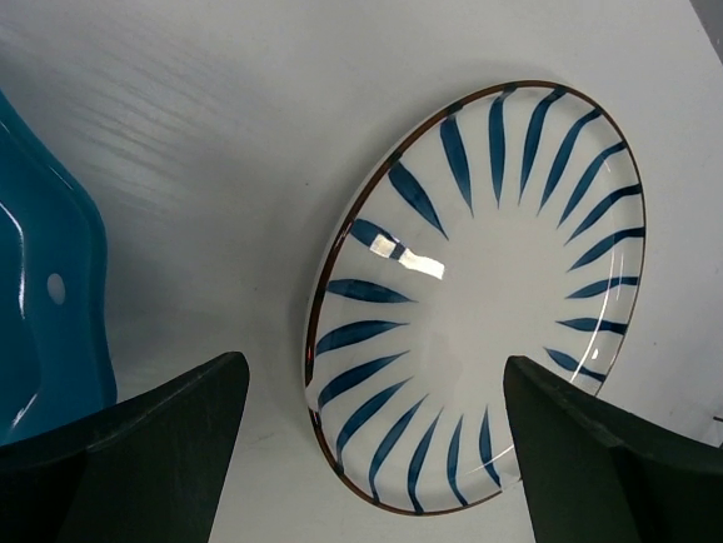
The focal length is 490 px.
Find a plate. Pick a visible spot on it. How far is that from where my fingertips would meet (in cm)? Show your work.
Where the fingertips would meet: at (375, 363), depth ≈ 14.9 cm
Plate: at (489, 244), depth ≈ 21.5 cm
Forward = object depth − fingertip depth = 21.5 − 14.9 = 6.6 cm
Right of the fingertips ≈ 4.8 cm
Down from the fingertips ≈ -4.5 cm
Straight-line distance = √(forward² + right² + down²) = √(6.6² + 4.8² + (-4.5)²) = 9.3 cm
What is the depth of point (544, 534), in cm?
11.1
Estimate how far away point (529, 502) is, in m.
0.123
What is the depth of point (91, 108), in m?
0.126
